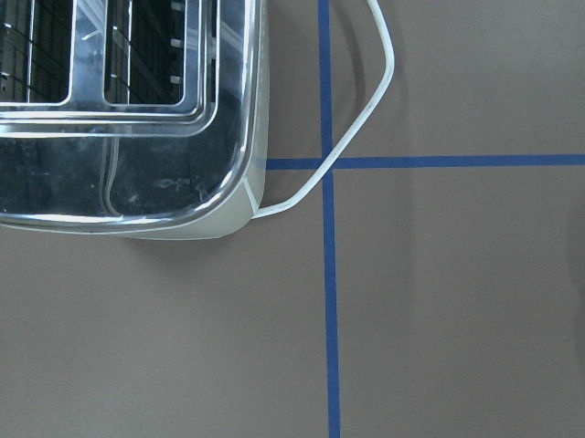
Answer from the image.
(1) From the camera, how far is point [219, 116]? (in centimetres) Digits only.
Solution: 19.8
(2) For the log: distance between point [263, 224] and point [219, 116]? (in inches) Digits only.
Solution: 7.4
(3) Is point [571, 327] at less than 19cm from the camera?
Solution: no
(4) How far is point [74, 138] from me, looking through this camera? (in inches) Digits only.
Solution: 7.6
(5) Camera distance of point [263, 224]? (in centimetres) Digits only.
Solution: 37.8
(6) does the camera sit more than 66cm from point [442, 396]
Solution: no
